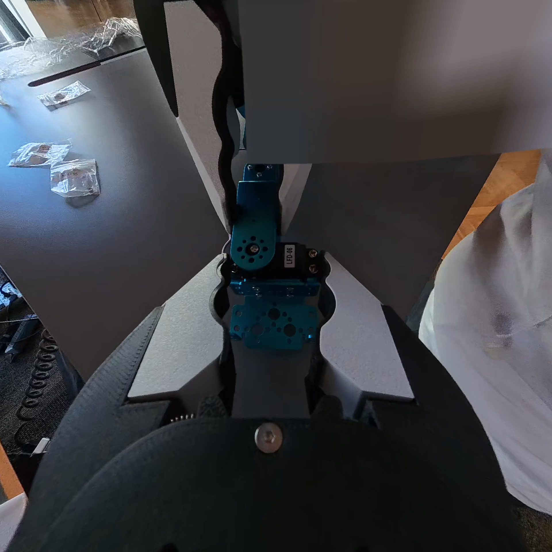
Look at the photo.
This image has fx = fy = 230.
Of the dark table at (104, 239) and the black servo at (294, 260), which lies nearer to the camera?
The black servo
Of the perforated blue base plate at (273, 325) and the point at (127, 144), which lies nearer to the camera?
The perforated blue base plate at (273, 325)
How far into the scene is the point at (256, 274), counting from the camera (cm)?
13.8 centimetres
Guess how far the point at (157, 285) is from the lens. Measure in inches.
7.2 inches
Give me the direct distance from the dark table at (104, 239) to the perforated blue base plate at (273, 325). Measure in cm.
17.3 centimetres
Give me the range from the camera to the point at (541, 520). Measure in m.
0.885 metres
